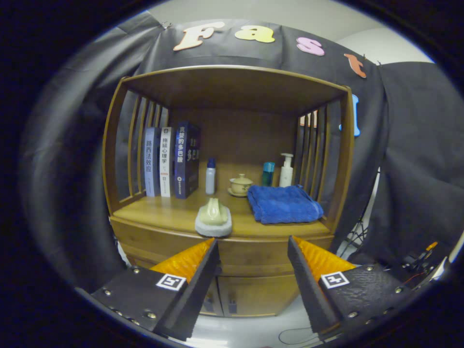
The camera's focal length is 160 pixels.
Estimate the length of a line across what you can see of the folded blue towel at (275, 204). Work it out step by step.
Physical size ≈ 17.3 cm
Opposite edges: (250, 204), (320, 204)
Size in pixels = 320 - 250 = 70 px
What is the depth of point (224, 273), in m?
0.297
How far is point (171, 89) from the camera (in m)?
0.326
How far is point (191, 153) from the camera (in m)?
0.492
